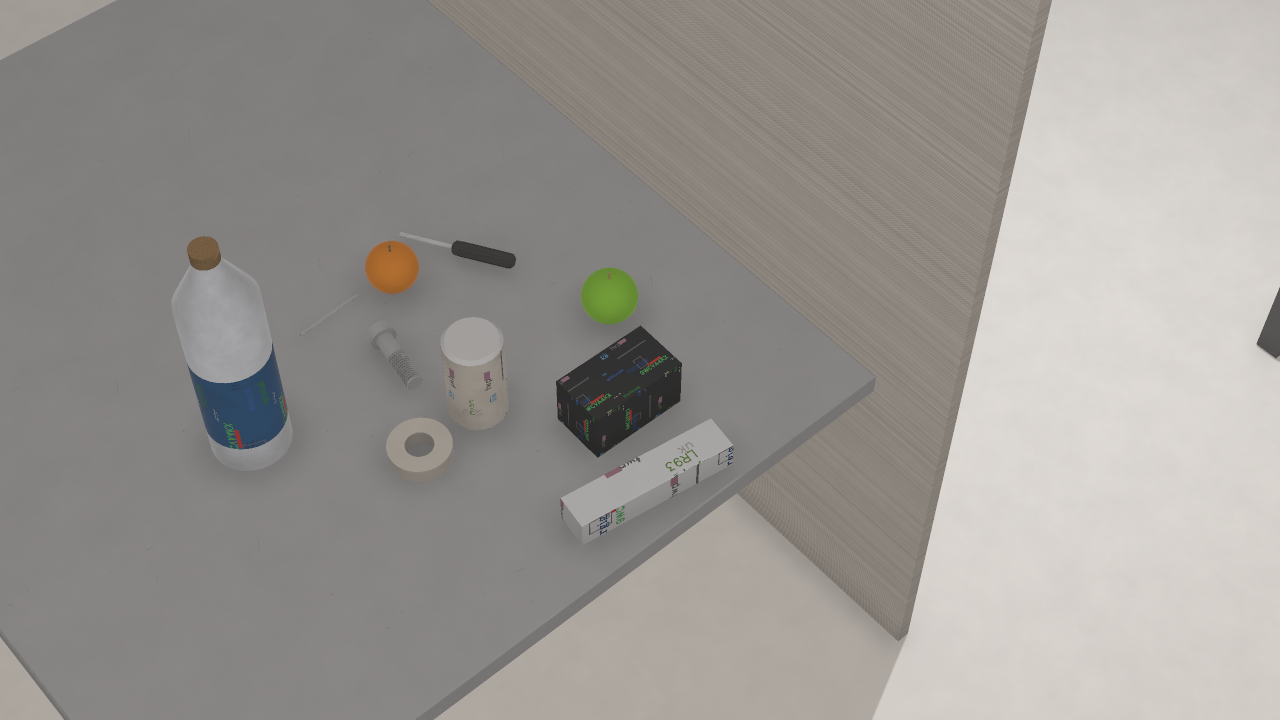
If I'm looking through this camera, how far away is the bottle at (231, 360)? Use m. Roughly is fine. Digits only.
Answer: 1.9
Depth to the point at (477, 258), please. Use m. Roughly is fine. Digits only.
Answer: 2.3
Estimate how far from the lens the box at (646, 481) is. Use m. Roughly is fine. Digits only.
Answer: 2.0
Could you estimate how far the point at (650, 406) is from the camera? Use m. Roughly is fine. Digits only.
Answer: 2.1
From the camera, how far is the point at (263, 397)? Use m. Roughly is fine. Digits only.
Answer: 2.0
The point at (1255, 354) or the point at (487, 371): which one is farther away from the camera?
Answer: point at (1255, 354)
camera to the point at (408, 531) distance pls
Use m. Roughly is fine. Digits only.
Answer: 2.0
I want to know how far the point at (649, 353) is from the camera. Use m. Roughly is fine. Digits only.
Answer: 2.1
